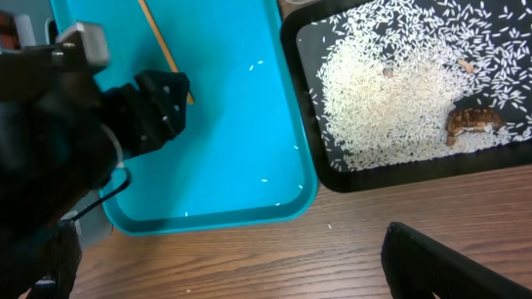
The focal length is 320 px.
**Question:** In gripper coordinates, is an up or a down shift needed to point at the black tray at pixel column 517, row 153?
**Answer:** Down.

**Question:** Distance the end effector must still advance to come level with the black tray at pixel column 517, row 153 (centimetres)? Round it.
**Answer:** 17 centimetres.

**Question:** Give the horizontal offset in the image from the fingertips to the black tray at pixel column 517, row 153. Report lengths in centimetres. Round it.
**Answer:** 25 centimetres to the right.

